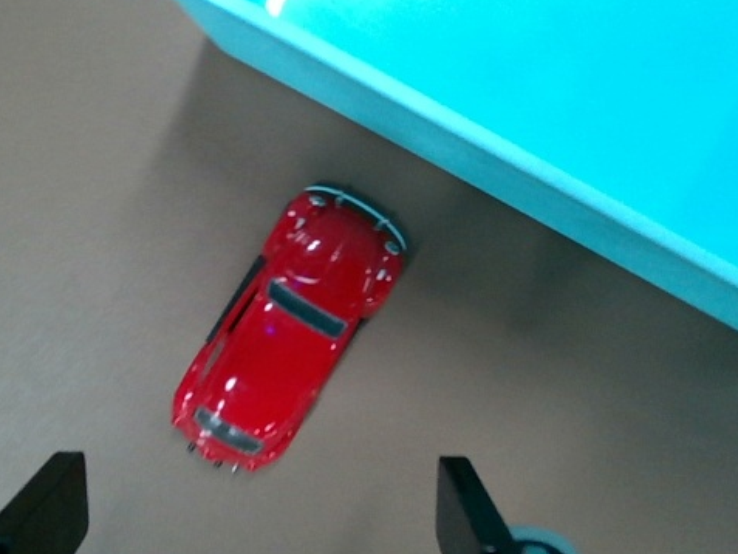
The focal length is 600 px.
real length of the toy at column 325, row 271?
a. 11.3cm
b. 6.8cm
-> a
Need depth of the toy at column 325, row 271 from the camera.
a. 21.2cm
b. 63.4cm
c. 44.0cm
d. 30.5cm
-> a
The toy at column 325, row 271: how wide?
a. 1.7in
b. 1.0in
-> a
